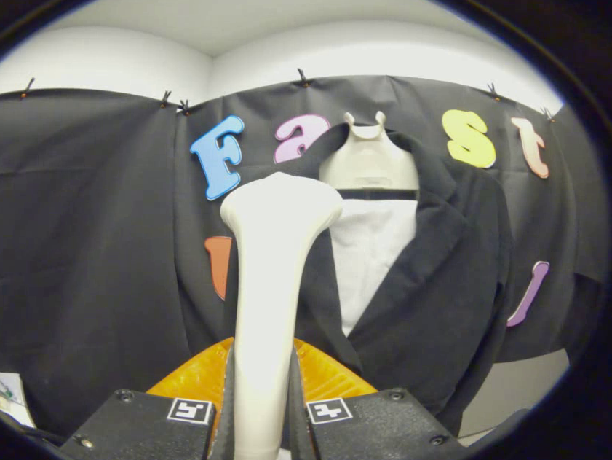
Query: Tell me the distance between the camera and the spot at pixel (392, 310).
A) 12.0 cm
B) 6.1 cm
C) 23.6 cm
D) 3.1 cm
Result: C
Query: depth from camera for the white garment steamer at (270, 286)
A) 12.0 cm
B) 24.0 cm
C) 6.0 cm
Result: A
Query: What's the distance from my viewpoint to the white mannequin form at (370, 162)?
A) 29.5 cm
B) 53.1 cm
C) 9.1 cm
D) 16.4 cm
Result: A
